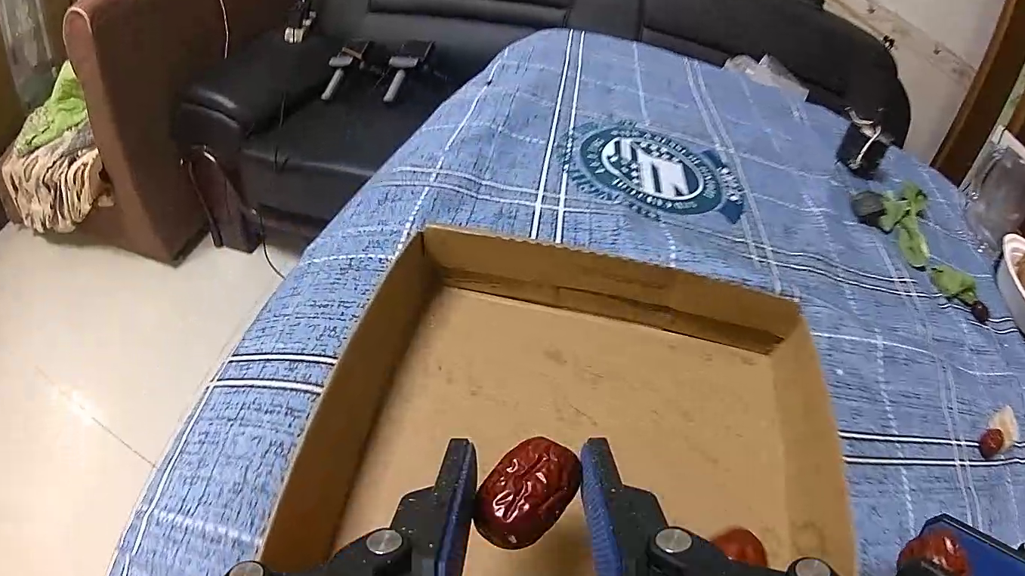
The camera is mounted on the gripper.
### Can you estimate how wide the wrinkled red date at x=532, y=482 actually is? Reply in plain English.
Close to 2.0 centimeters.

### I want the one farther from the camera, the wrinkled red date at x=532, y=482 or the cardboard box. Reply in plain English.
Probably the cardboard box.

